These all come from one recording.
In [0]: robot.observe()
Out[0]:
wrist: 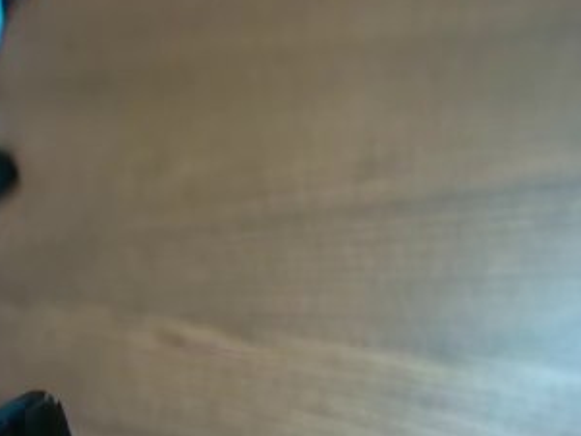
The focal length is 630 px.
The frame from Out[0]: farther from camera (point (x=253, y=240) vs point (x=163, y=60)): point (x=163, y=60)
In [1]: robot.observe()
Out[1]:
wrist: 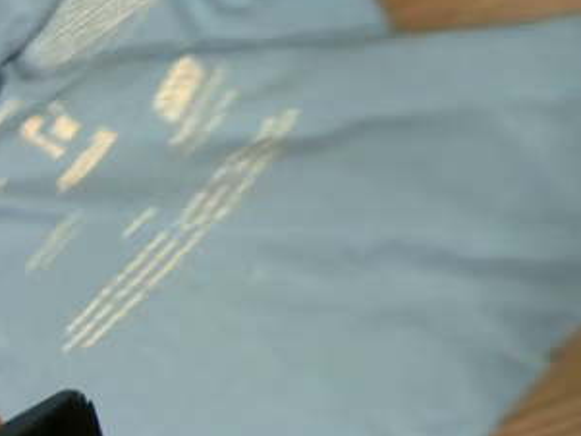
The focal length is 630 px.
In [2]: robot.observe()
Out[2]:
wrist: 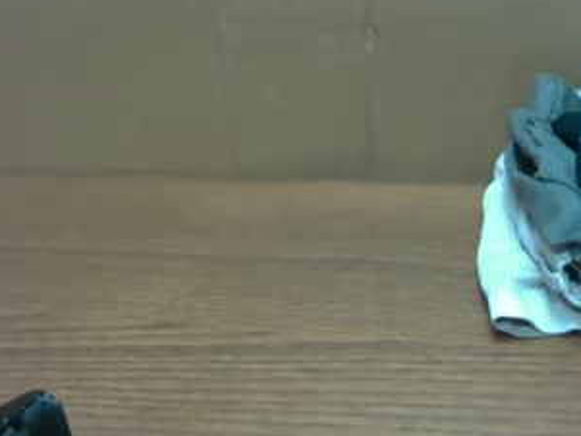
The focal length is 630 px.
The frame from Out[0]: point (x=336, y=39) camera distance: 45.5 centimetres
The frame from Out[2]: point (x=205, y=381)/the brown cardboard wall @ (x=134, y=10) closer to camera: point (x=205, y=381)
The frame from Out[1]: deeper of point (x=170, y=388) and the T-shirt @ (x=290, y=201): point (x=170, y=388)
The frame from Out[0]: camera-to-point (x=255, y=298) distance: 42.9 centimetres
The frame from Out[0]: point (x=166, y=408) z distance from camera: 43.9 centimetres
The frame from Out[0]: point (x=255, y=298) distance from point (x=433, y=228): 12.9 centimetres
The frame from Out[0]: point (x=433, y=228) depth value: 38.1 centimetres
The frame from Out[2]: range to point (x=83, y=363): 42.7 centimetres
